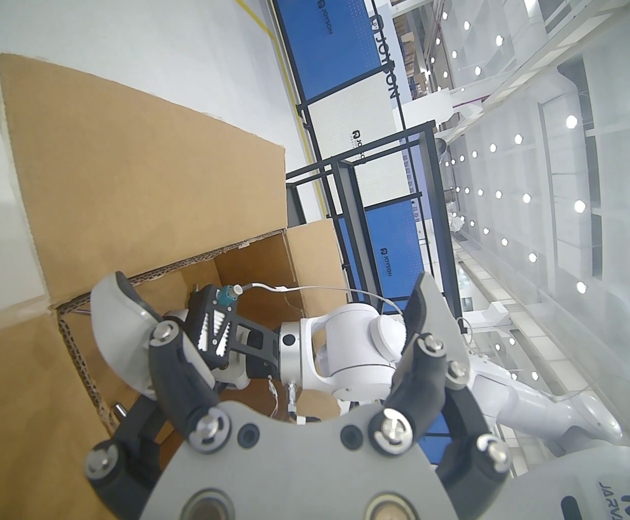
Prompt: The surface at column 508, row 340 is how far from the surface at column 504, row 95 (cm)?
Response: about 470.1 cm

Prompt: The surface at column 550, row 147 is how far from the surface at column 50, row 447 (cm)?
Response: about 612.7 cm

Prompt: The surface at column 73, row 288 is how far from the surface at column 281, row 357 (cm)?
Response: about 18.9 cm

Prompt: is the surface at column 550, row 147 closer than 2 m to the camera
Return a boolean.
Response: false

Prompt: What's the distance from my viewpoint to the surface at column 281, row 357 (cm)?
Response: about 25.2 cm

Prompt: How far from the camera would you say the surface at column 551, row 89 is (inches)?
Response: about 151.4 in

